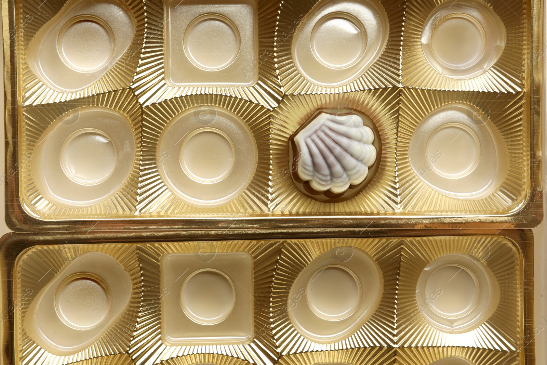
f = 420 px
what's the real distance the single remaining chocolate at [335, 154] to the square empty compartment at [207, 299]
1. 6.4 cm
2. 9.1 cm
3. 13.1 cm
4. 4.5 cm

1

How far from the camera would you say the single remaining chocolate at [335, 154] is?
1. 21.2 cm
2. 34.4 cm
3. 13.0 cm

3

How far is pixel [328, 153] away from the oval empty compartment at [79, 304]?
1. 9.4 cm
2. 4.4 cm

1

